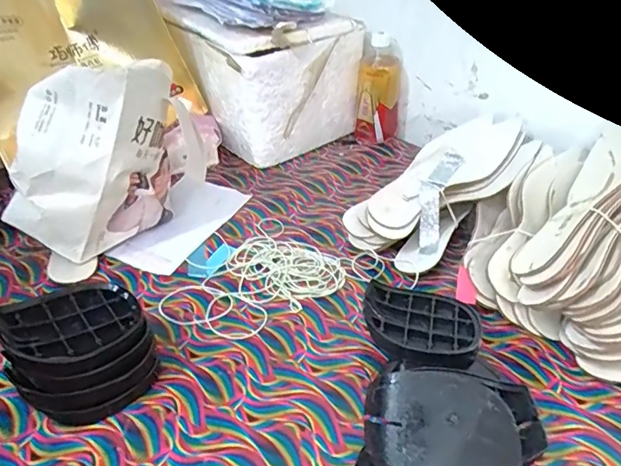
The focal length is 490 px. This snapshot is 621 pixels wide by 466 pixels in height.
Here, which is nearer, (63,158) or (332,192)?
(63,158)

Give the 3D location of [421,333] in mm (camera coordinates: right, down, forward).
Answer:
(113, 102, 502)

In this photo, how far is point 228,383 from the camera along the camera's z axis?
0.50 m

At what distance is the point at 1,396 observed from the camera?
1.602 ft

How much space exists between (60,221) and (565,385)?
1.956ft

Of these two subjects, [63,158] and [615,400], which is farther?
[63,158]

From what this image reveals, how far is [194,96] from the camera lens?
913 millimetres

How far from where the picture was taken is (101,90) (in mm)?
591

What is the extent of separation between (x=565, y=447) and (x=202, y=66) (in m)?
0.78

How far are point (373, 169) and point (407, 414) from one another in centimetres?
53.3

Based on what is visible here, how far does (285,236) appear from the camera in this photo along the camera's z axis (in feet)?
2.27

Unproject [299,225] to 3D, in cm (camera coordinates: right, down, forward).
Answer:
(-1.5, -1.1, 71.5)

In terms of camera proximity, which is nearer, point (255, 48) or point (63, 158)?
point (63, 158)

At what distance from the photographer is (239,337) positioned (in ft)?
1.79

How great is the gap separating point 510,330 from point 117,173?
50.1 centimetres

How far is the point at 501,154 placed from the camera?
0.70m

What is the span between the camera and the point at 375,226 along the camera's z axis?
649 mm

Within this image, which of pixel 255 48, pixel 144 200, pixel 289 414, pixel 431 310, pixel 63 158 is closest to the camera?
pixel 289 414

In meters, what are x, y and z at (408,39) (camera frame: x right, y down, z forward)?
(0.172, -0.341, 0.868)

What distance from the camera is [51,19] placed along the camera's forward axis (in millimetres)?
952

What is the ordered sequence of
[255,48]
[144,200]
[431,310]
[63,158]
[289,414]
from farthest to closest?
[255,48] → [144,200] → [63,158] → [431,310] → [289,414]

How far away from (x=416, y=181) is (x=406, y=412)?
355 millimetres

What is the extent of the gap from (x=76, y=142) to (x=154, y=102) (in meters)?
0.10
